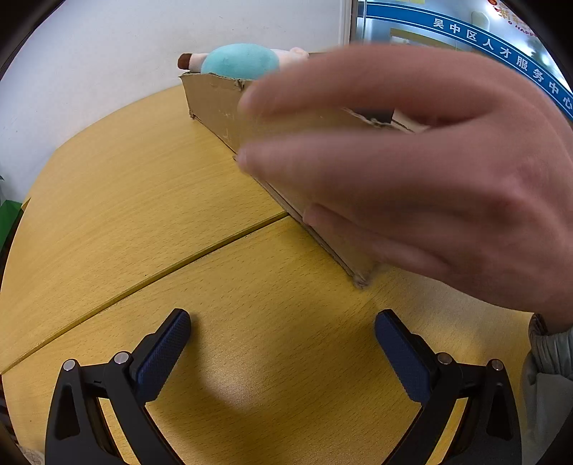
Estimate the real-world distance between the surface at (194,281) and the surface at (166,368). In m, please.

Best guess: 0.063 metres.

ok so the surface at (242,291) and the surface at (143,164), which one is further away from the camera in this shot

The surface at (143,164) is further away.

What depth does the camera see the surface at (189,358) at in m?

0.101 metres from the camera.

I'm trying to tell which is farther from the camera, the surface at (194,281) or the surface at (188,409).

The surface at (194,281) sits farther back.

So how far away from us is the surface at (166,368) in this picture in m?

Roughly 0.075 metres.

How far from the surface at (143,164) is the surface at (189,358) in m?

Looks like 0.230 metres.

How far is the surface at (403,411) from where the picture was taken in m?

0.080 metres.

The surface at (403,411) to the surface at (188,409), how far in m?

Looks like 0.115 metres.

